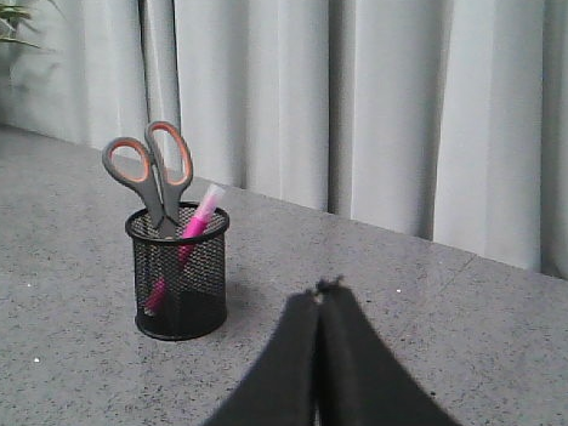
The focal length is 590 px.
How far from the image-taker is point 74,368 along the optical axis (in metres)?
0.496

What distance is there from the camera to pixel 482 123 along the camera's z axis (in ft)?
2.121

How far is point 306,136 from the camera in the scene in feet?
2.611

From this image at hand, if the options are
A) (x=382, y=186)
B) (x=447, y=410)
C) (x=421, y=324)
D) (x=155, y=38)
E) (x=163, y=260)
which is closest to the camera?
(x=447, y=410)

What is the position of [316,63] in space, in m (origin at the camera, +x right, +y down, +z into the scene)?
(0.042, -0.195, 0.764)

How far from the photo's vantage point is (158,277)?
520mm

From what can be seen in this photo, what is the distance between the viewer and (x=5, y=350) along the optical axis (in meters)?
0.517

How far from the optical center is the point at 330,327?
0.316 feet

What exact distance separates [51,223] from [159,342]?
31.0cm

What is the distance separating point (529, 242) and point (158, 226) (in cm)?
41.8

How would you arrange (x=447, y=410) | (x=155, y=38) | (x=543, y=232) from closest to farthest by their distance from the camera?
(x=447, y=410), (x=543, y=232), (x=155, y=38)

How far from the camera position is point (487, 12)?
60.8 centimetres

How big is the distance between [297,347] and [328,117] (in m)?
0.727

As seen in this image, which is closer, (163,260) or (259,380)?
(259,380)

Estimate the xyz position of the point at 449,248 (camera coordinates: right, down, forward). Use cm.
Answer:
(20.2, 4.3, 71.9)

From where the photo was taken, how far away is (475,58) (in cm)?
63.3

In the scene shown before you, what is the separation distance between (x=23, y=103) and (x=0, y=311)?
2.312 ft

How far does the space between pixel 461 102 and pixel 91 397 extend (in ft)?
1.560

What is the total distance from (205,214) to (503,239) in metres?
0.350

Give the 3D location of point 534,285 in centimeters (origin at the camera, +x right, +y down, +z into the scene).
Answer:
(27.1, 7.9, 63.5)

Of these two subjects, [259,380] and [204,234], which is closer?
[259,380]

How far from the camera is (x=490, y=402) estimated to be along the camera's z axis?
1.522 ft
